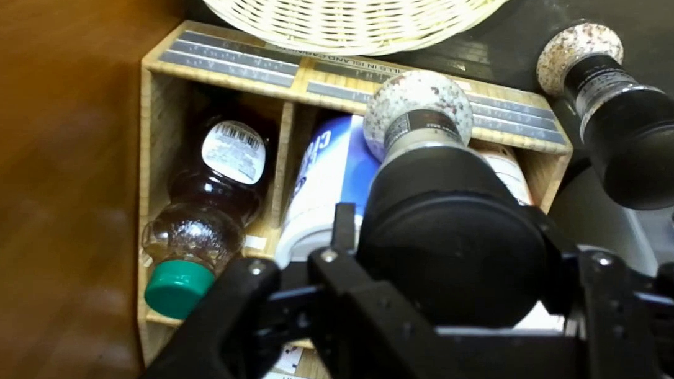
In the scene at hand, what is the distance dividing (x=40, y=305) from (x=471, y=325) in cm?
21.9

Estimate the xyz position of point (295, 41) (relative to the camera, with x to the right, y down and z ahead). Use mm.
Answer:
(-28, -101, 311)

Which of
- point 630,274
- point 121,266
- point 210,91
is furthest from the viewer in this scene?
point 210,91

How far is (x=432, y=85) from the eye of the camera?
241mm

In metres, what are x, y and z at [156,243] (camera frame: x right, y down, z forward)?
(-0.113, 0.034, 0.291)

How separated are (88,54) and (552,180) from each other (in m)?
0.293

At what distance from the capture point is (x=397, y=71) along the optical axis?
0.350 m

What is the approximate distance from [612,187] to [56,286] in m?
0.308

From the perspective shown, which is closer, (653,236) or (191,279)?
(191,279)

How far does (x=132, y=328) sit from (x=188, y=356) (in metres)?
0.345

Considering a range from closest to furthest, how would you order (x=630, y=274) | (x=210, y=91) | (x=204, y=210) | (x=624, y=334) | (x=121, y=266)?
1. (x=624, y=334)
2. (x=630, y=274)
3. (x=204, y=210)
4. (x=121, y=266)
5. (x=210, y=91)

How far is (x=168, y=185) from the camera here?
1.106 ft

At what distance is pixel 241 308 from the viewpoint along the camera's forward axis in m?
0.100

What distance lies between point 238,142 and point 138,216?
3.63 inches

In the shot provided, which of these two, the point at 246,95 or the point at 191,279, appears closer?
the point at 191,279

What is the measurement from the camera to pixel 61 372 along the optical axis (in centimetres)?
27.9

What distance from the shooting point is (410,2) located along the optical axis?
1.011ft

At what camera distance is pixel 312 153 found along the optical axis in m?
0.296

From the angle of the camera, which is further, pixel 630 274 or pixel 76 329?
pixel 76 329

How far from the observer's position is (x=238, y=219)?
322mm

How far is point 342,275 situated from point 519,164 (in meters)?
0.289

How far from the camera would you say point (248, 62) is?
31.8 centimetres

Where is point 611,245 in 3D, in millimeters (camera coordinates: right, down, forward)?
(201, 41, 326)
